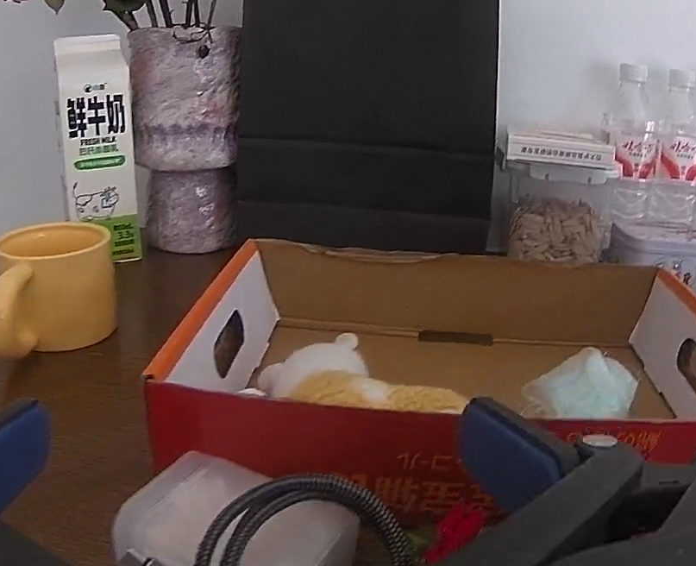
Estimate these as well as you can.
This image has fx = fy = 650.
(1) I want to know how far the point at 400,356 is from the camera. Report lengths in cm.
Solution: 47.5 centimeters
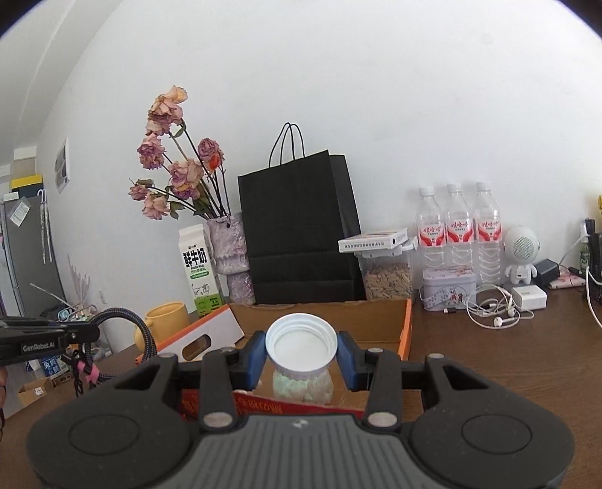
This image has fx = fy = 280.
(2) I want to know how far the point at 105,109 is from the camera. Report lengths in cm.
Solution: 102.2 centimeters
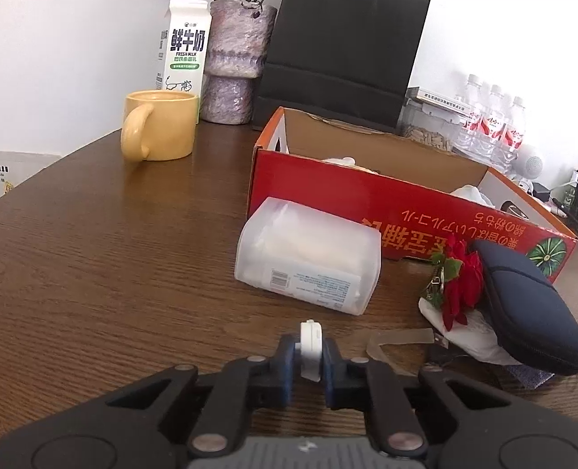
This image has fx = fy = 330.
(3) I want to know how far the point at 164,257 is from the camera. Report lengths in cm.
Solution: 22.2 centimeters
